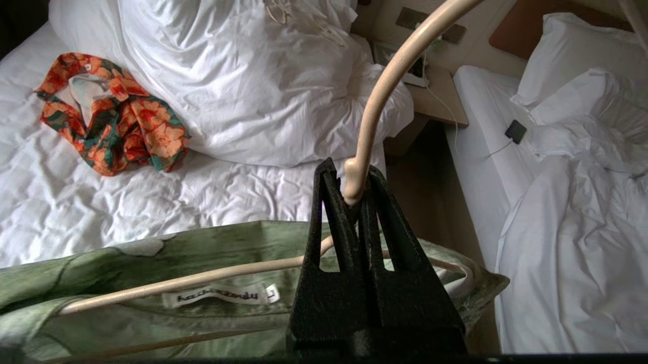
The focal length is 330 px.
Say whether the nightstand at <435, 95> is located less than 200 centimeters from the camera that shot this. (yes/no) yes
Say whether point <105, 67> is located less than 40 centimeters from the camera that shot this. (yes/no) no
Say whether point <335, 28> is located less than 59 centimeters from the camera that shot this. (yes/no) no
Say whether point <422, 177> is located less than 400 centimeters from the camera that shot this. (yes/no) yes
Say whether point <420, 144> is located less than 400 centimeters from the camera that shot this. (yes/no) yes
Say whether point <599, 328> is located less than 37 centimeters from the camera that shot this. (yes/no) no
